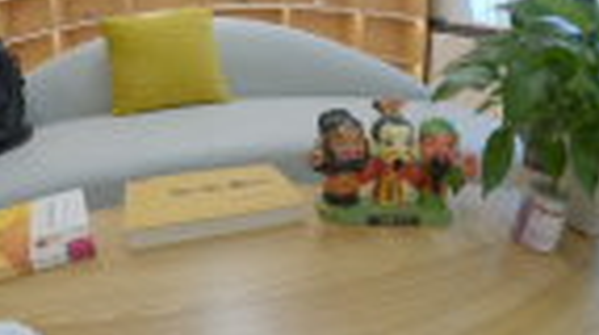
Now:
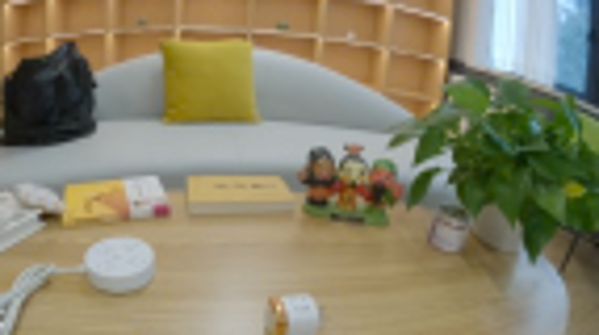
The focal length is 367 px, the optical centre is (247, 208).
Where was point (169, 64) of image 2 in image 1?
[113, 46]
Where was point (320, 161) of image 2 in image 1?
[341, 130]
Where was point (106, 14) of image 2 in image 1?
[50, 12]
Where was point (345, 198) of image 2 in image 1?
[384, 188]
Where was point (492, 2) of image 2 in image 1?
out of view
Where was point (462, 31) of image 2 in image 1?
out of view
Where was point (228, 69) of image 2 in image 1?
[184, 41]
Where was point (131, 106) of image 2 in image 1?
[74, 103]
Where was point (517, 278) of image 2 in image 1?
out of view
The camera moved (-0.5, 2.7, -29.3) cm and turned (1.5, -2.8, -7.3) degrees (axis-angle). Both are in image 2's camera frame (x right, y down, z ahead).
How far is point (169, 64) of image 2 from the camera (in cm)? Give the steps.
Same point in image 1: (113, 46)
Lens distortion: too large to triangulate
Depth by eye ~ 141.6 cm
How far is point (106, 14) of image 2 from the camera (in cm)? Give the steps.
Same point in image 1: (50, 12)
Lens distortion: too large to triangulate
Depth by eye ~ 244.2 cm
